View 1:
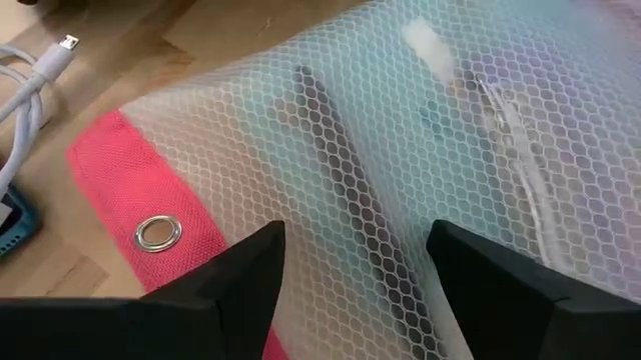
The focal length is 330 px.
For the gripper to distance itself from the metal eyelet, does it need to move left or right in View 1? Right
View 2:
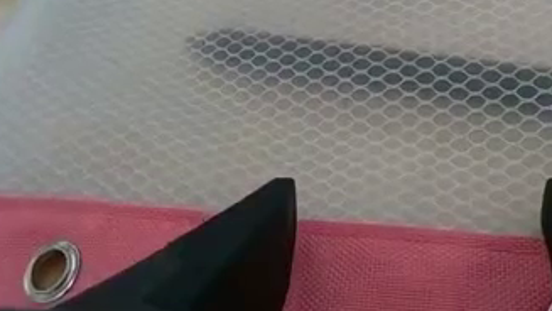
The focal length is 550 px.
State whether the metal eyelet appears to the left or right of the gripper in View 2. Left
